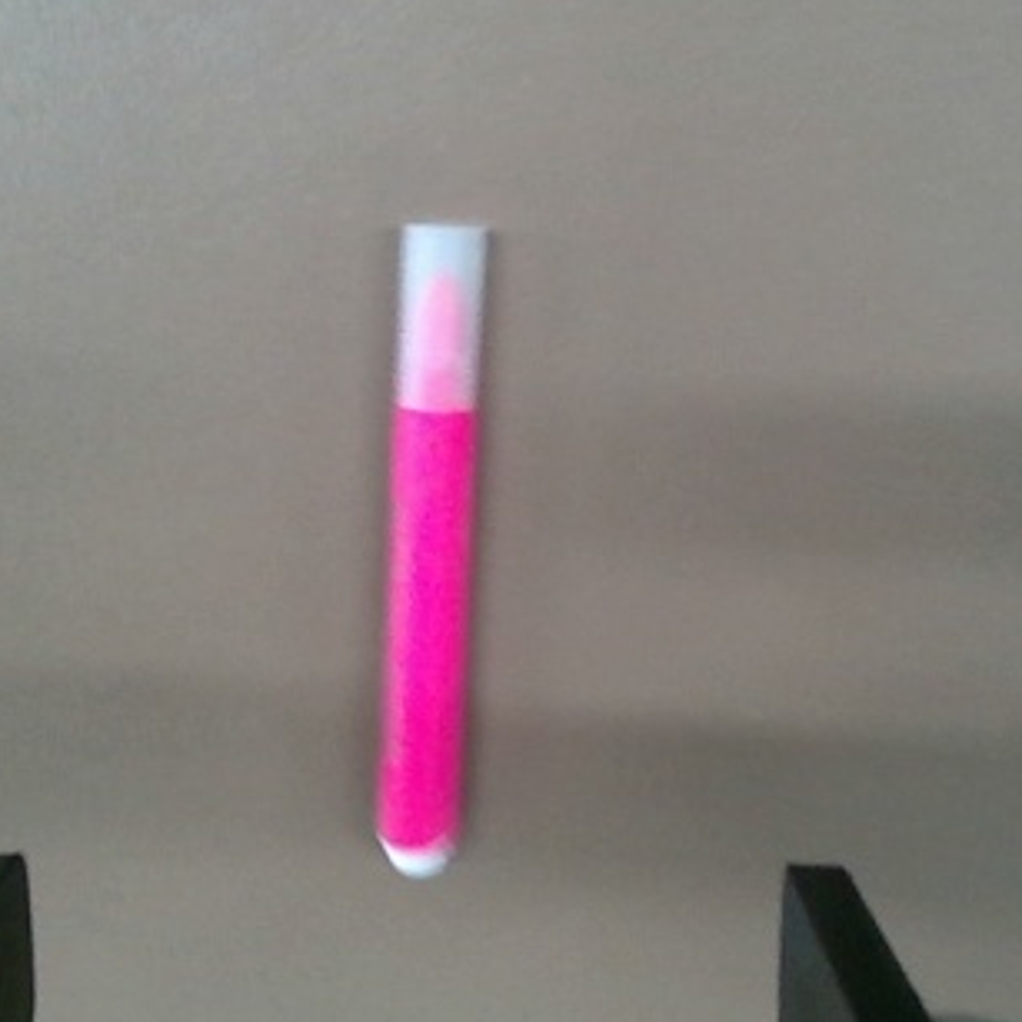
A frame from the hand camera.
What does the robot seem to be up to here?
Possibly getting ready to pick something up
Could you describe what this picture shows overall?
A bright pink marker with a whitish, see-through cap lies on a plain grayish-brown surface. Soft bands of shadow cross the surface. Dark gripper fingers poke in at the bottom left and bottom right.
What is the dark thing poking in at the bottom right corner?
A gripper finger
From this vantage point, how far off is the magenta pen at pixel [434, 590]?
Close to 25.8 cm.
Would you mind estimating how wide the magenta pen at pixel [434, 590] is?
1.7 cm
